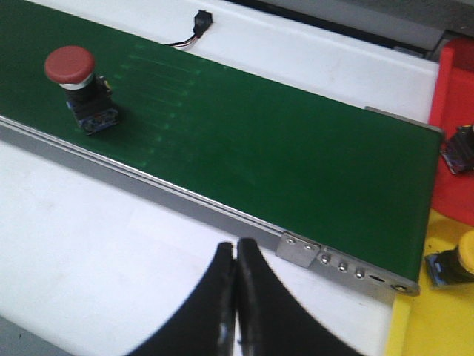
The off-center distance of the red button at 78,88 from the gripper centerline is 13.3 centimeters left.
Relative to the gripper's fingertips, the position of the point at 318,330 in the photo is lower.
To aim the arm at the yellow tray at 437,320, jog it 17.9 centimeters right and 17.3 centimeters down.
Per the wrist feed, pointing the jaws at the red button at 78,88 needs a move up.
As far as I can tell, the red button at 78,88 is 30.0 centimeters from the camera.
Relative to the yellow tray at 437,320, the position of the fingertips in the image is higher.
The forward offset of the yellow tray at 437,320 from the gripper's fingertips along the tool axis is 16.7 centimeters.
